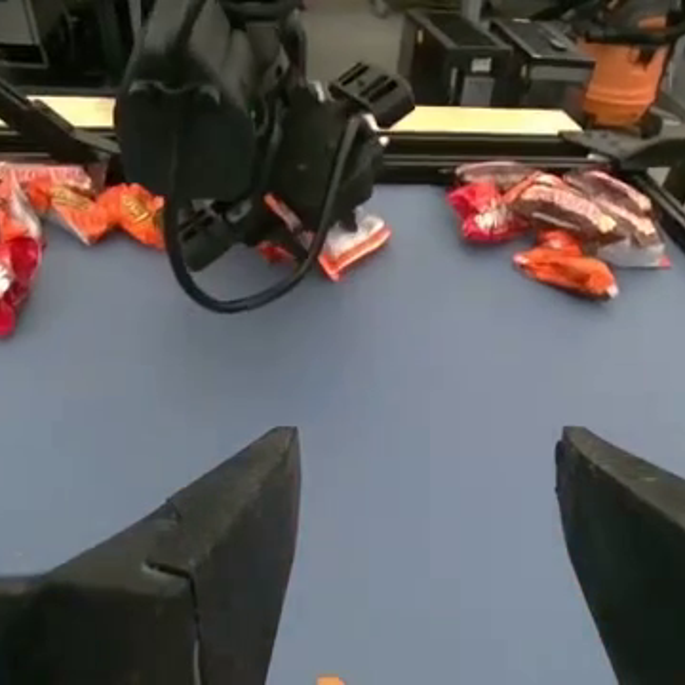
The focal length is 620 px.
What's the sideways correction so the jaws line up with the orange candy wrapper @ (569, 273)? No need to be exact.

right 13 cm

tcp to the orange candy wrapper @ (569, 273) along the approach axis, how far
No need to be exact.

35 cm

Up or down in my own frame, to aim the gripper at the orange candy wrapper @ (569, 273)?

down

